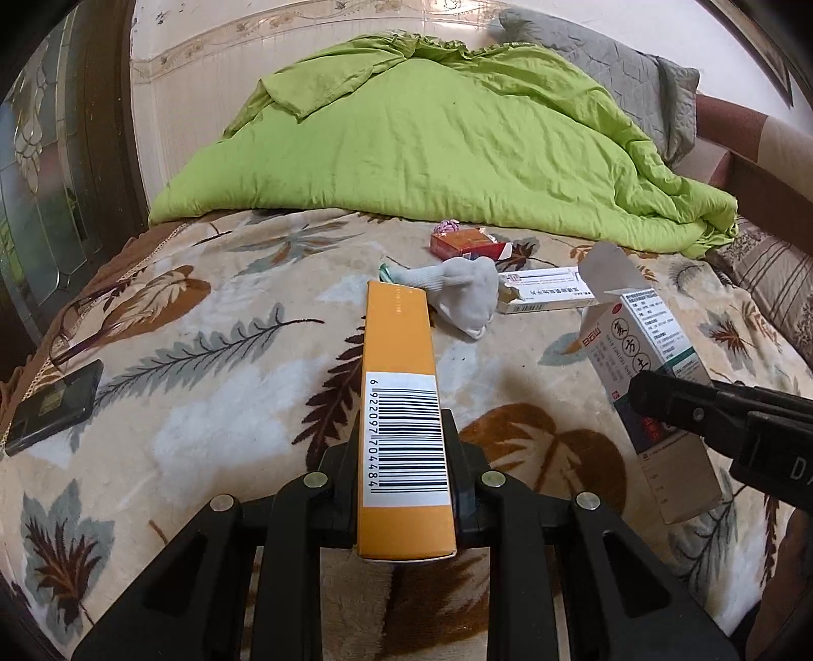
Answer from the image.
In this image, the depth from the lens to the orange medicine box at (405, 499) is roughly 7.2cm.
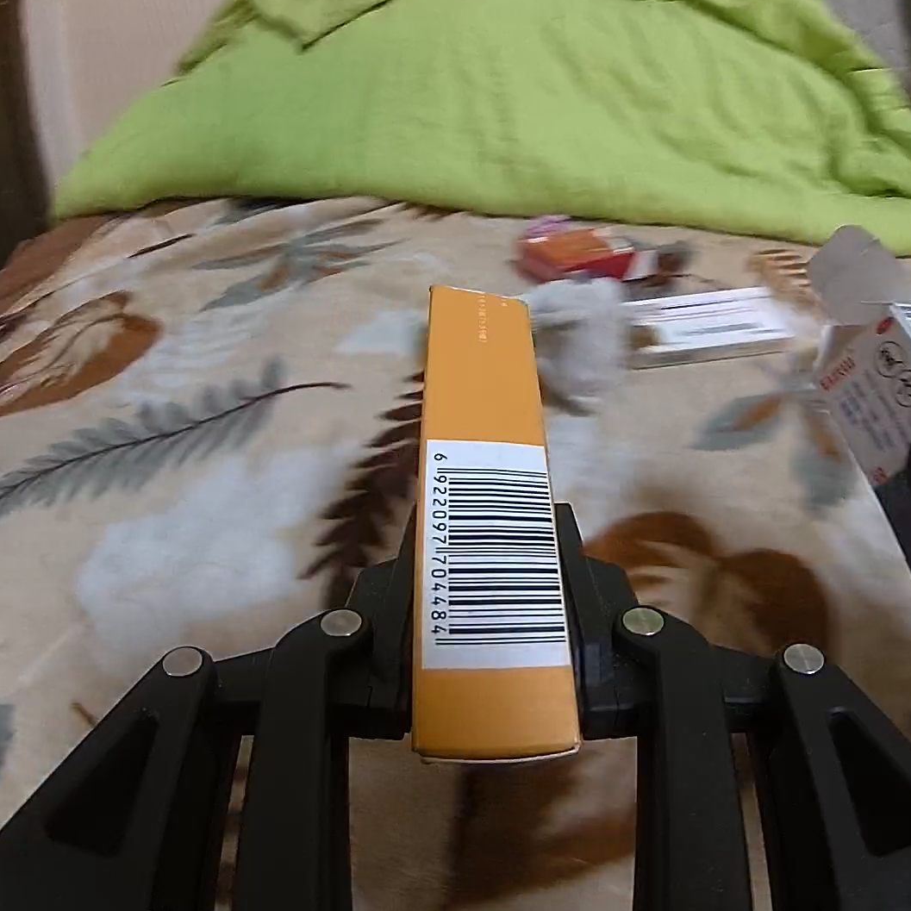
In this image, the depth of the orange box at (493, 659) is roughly 7.2cm.
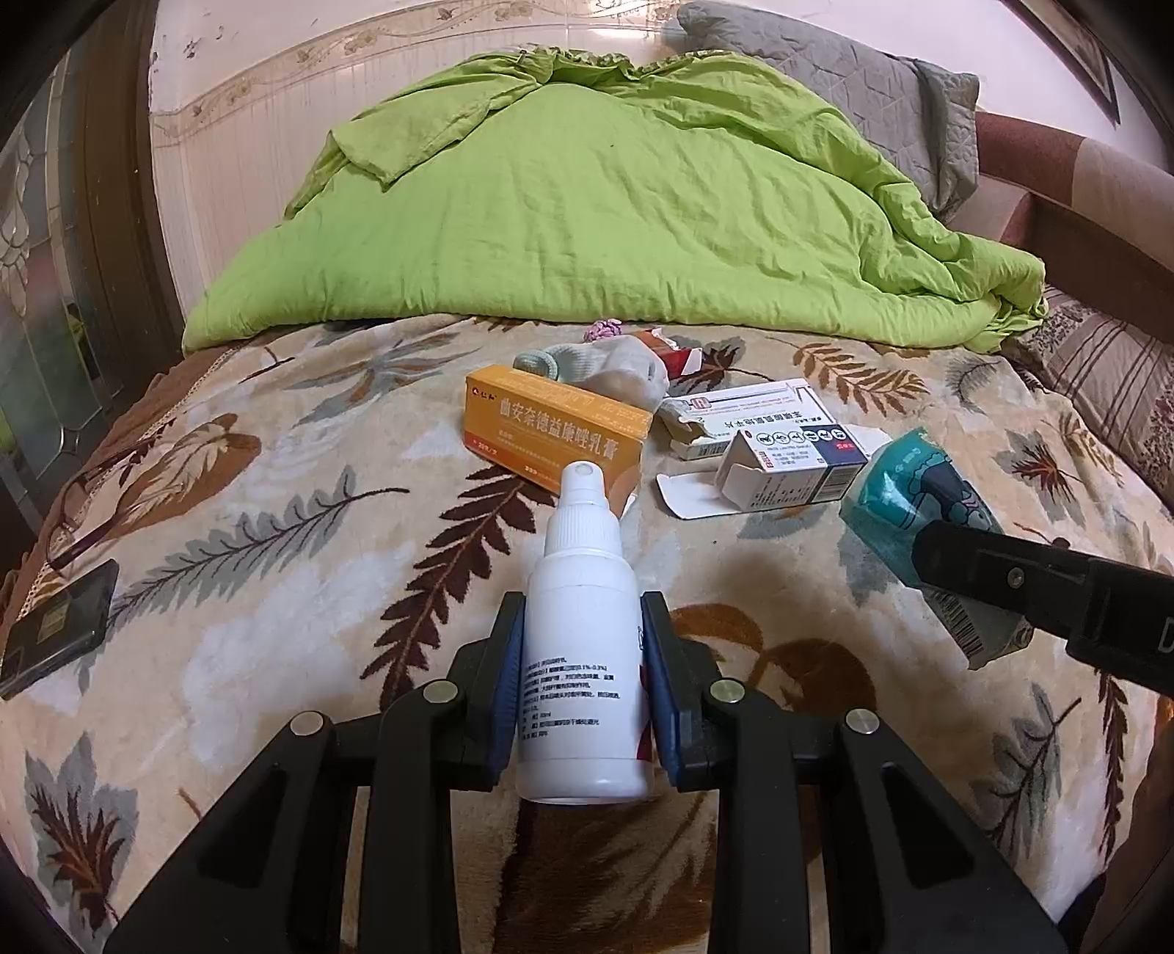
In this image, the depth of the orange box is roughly 22.7cm.
